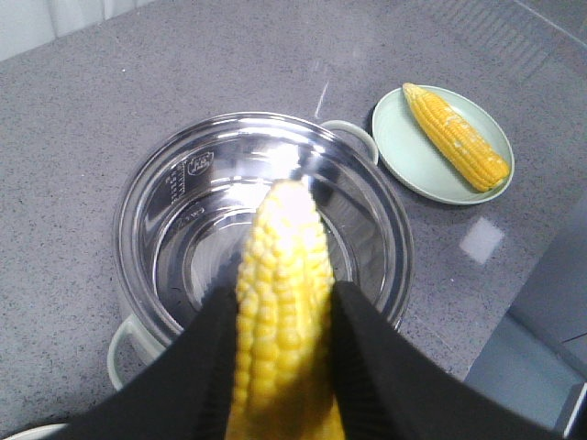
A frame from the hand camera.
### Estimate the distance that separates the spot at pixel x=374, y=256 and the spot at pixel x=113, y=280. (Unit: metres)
0.245

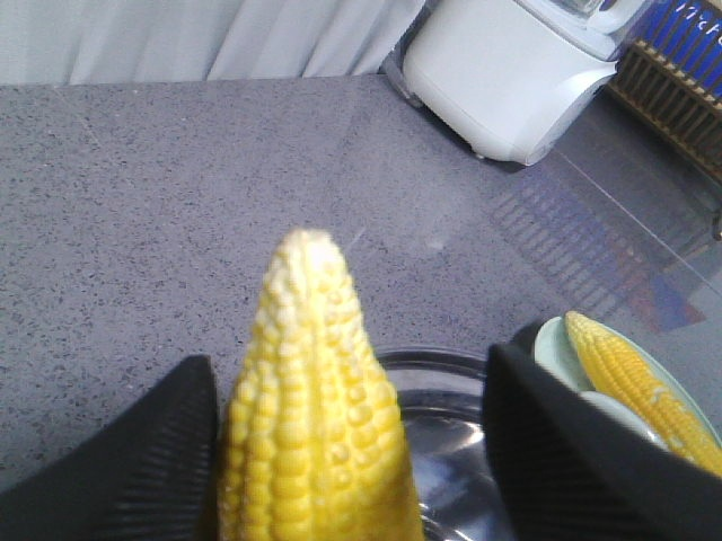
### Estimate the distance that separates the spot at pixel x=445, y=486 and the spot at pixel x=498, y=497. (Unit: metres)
0.065

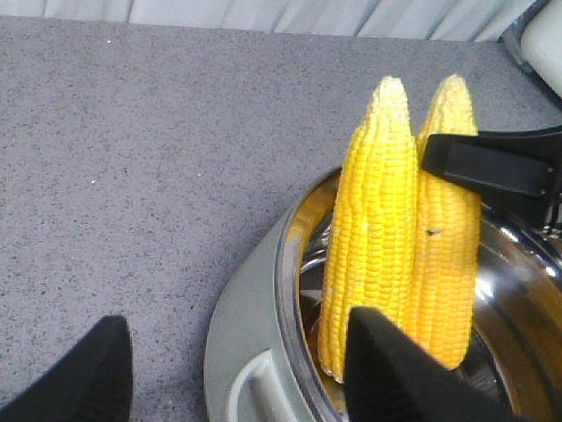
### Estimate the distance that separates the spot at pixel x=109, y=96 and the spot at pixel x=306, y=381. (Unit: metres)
0.325

